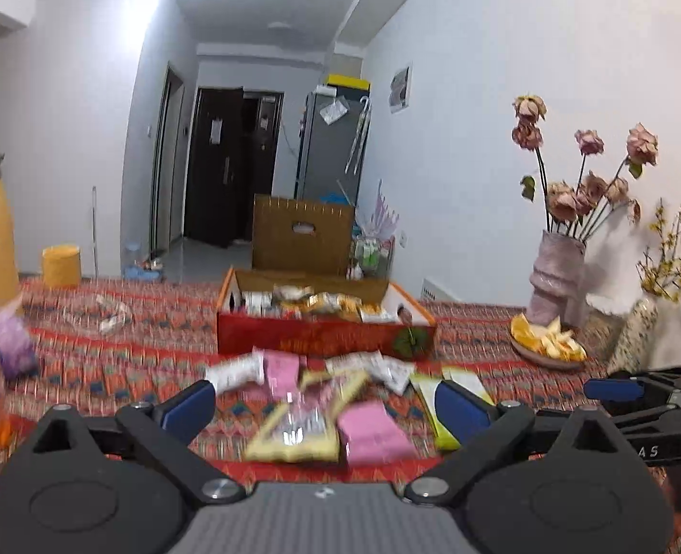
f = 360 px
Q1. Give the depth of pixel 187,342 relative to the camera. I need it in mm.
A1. 505

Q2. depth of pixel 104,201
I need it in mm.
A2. 2370

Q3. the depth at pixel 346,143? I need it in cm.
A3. 312.7

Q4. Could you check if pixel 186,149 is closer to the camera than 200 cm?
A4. no

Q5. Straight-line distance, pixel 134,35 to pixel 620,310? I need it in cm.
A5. 333.9

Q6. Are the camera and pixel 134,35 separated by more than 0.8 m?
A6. yes

